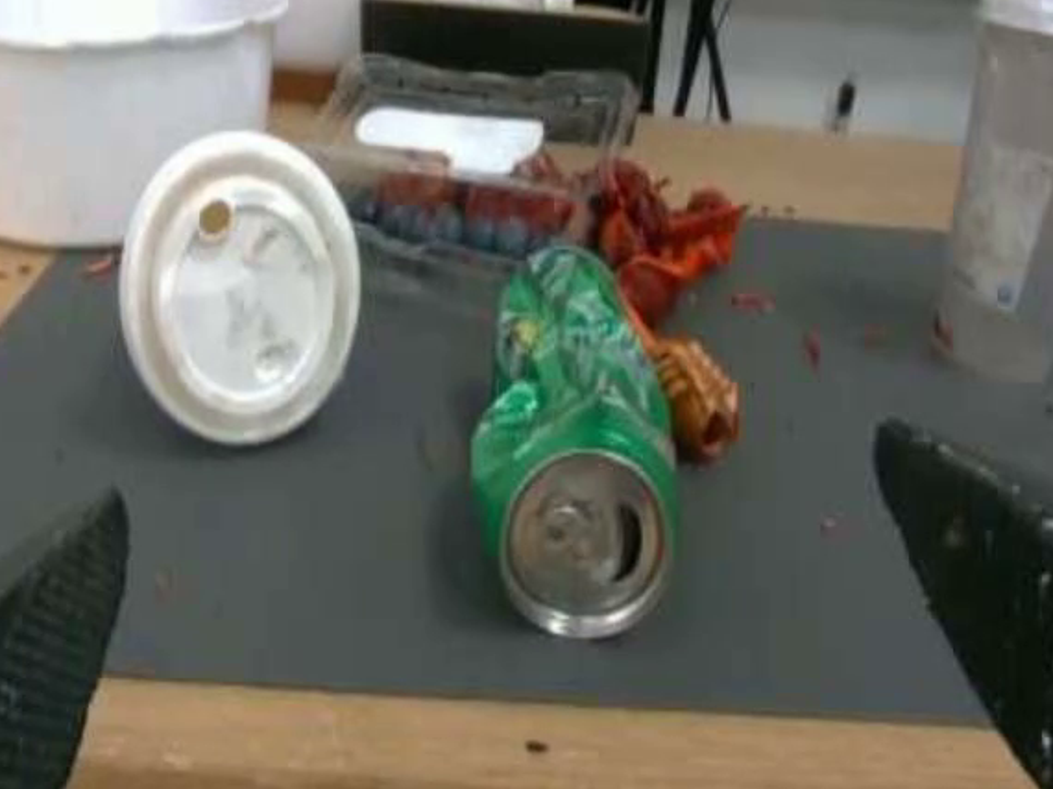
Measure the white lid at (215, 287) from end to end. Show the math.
Physical span ≈ 9.0 cm
Opposite edges: (121, 287), (359, 287)
Span in pixels = 359 - 121 = 238 px
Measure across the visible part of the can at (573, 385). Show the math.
Physical span ≈ 13.4 cm
Opposite edges: (573, 248), (573, 636)
Span in pixels = 636 - 248 = 388 px
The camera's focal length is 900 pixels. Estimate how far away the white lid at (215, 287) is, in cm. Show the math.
Distance from the camera = focal length * physical span / span in pixels = 900 * 9.0 / 238 = 34.0 cm
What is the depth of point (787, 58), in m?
2.716
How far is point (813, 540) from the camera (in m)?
0.338
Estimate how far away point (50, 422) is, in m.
0.368
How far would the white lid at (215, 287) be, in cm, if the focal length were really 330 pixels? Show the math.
Distance from the camera = focal length * physical span / span in pixels = 330 * 9.0 / 238 = 12.5 cm
